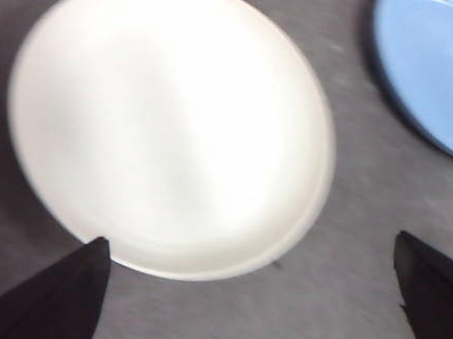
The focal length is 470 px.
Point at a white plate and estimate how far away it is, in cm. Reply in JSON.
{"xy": [173, 134], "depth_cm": 31.6}
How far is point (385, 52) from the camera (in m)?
0.402
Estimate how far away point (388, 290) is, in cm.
34.2
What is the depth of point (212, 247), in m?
0.291
